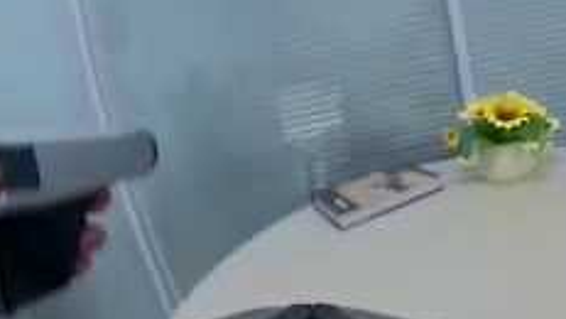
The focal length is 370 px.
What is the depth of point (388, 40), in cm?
98.4
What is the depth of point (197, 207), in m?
1.118
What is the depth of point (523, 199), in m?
0.603
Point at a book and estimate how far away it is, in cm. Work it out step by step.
Pixel: (349, 204)
Endpoints: (320, 213), (437, 177)
Apparent size = sqrt((437 - 320)**2 + (213 - 177)**2) = 122 px
Physical size ~ 25.2 cm
Distance from the camera = focal length * physical size / apparent size = 370 * 25.2 / 122 = 76.4 cm
